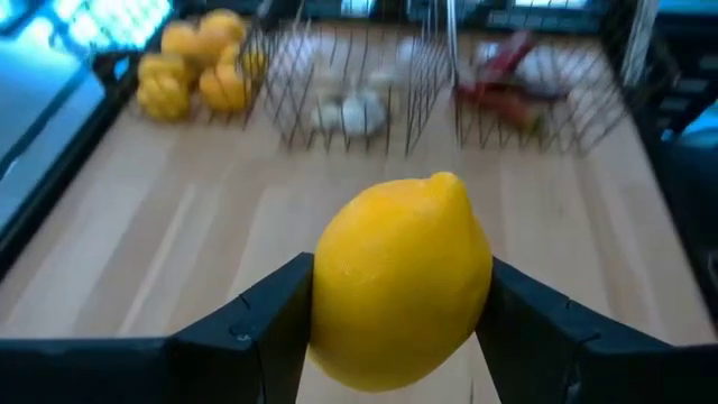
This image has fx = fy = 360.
> Please report the distance between the lens and the spot at pixel <385, 238>. Give it in centimeters.
It's roughly 8 centimetres from the lens.
> Compute the depth of the spot at pixel <549, 264> in camera coordinates. Give it in centimeters.
It's about 37 centimetres away.
> Identify whichever of the spot at pixel <169, 37> and the spot at pixel <459, 34> lies farther from the camera.
The spot at pixel <459, 34> sits farther back.
> Say the depth of the spot at pixel <535, 93>. Give it in centimeters.
It's roughly 47 centimetres from the lens.
> Depth estimate for the spot at pixel <294, 277>, please. Give it in centimeters.
Maybe 9 centimetres.
